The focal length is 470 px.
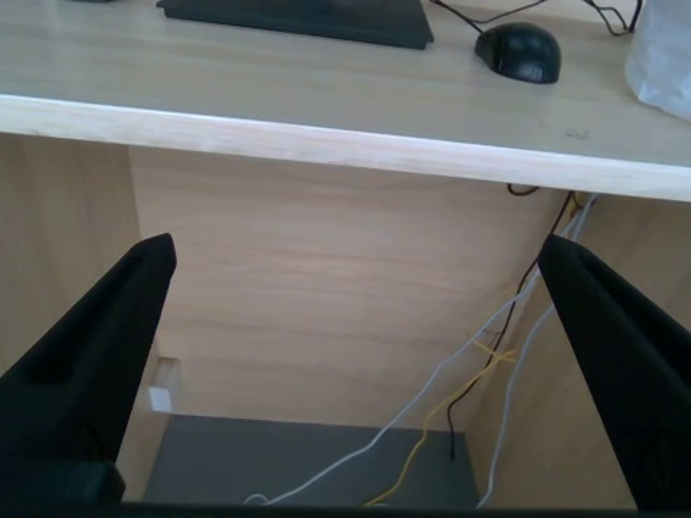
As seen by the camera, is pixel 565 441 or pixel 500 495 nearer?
pixel 565 441

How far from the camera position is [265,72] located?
265 mm

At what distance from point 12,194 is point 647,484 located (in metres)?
0.53

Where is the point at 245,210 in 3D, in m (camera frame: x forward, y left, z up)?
(0.771, 0.169, 0.078)

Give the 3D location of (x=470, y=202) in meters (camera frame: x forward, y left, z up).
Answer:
(0.788, -0.202, 0.092)

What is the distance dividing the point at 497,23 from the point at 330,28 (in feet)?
0.76

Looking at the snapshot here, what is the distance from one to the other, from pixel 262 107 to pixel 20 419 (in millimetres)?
184

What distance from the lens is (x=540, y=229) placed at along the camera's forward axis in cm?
82.6

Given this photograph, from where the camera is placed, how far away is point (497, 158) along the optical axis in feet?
0.75

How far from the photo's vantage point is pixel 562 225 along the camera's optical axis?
0.78 meters

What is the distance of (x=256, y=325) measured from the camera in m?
0.93

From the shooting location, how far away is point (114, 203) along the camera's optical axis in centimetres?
67.1

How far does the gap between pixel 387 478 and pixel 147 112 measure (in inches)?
40.21

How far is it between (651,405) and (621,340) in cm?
1.4

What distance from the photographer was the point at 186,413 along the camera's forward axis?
43.13 inches

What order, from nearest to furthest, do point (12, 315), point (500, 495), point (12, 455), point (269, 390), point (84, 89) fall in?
point (12, 455)
point (84, 89)
point (12, 315)
point (500, 495)
point (269, 390)

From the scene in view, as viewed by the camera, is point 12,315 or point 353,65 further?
point 12,315

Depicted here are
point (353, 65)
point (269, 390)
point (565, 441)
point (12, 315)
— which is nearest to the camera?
point (353, 65)

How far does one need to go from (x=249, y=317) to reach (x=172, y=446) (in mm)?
393

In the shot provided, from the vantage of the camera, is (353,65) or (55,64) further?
(353,65)

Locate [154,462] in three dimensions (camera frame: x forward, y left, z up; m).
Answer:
(1.011, 0.427, -0.454)

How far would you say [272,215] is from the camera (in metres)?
0.78

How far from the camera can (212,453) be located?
1037 millimetres
